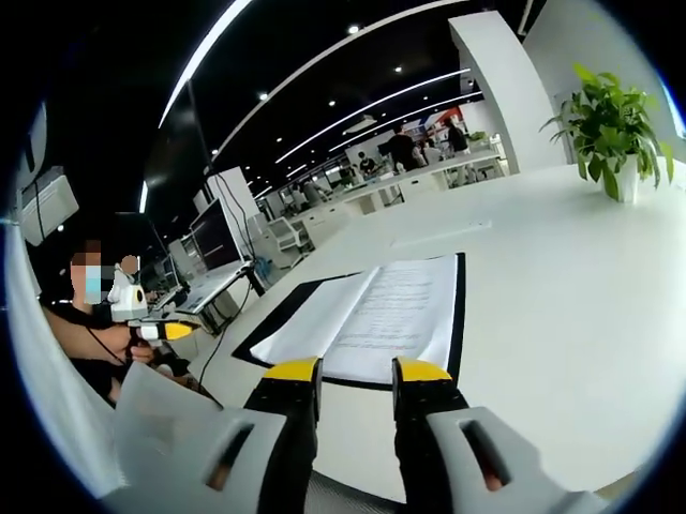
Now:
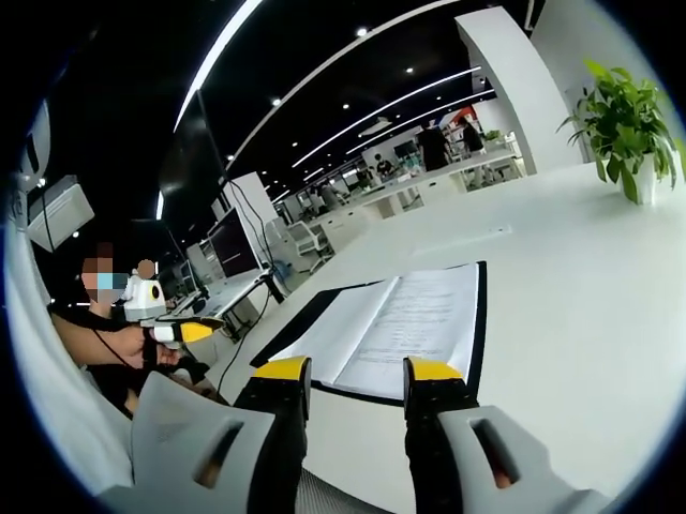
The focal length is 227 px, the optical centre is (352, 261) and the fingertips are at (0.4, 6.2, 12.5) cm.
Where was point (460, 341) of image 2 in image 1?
[439, 326]
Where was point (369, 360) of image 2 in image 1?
[349, 345]
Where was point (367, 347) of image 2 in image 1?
[346, 333]
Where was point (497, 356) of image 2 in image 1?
[476, 341]
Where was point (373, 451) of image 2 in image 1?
[356, 436]
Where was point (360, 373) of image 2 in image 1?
[340, 358]
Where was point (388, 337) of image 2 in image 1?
[368, 324]
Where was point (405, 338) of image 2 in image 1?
[385, 325]
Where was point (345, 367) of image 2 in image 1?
[325, 354]
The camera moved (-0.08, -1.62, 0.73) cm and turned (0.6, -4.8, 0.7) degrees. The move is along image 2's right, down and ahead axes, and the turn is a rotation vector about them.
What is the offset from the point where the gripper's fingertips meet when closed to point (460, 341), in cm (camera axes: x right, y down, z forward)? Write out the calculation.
Match in image 1: (439, 326)
Lens distortion: too large to triangulate
Depth ~ 25.5 cm
Right of the camera ~ 13.8 cm
Down from the camera ~ 10.3 cm
Offset = (right, down, depth) - fingertips = (13.8, 10.3, 25.5) - (0.4, 6.2, 12.5) = (13.4, 4.1, 13.0) cm
Is that point where the fingertips would close? no
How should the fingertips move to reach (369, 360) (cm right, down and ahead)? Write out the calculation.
Match in image 1: (349, 345)
Lens distortion: too large to triangulate
Depth ~ 30.7 cm
Right of the camera ~ 2.4 cm
Down from the camera ~ 14.3 cm
Offset = (right, down, depth) - fingertips = (2.4, 14.3, 30.7) - (0.4, 6.2, 12.5) = (2.0, 8.1, 18.2) cm
Is that point where the fingertips would close? no
